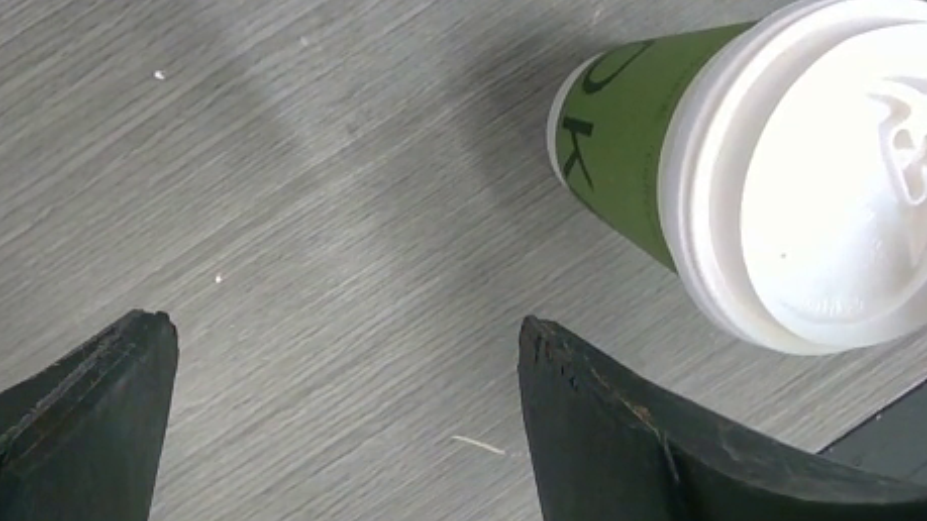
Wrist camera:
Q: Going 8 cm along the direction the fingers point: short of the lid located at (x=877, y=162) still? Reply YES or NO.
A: NO
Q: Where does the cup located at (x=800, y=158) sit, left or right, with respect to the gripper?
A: Going by the photo, right.
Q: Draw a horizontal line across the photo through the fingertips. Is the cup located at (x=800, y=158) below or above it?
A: The cup located at (x=800, y=158) appears above the fingertips in the photo.
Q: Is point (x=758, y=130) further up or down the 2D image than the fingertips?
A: In the 2D image, point (x=758, y=130) appears further up.
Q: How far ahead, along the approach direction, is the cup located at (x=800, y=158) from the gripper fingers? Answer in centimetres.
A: 4 cm more.
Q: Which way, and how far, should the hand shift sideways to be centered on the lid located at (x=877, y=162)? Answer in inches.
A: That's 5 in to the right.
